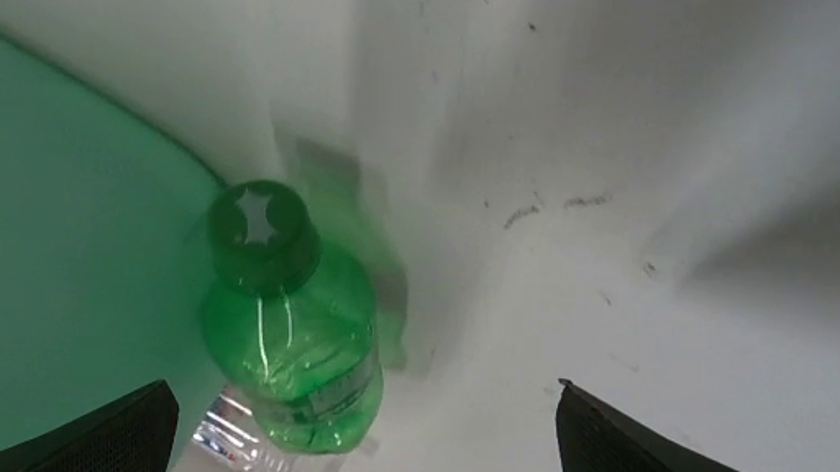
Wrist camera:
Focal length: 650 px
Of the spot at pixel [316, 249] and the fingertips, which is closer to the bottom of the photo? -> The fingertips
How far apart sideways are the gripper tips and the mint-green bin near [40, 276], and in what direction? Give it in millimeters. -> Left 109 mm
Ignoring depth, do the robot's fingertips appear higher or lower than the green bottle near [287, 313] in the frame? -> Lower
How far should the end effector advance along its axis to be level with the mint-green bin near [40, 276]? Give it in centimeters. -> 6.0 cm
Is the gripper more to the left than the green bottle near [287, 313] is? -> No
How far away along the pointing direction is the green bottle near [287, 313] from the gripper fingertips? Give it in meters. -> 0.047 m
